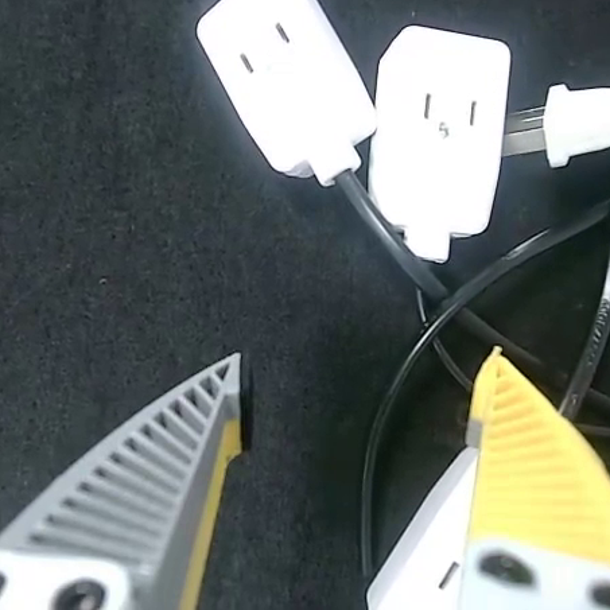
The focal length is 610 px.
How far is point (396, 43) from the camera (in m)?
0.153
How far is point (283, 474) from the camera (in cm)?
15.6
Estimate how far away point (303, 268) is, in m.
0.165
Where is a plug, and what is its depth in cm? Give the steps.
Position in the image: (288, 77)
Edge pixels: (236, 108), (342, 47)
Span in pixels = √((342 − 236)² + (108 − 47)²) = 122 px
Actual span ≈ 3.1 cm
Distance from the camera = focal length × actual span / span in pixels = 610 × 3.1 / 122 = 15.5 cm
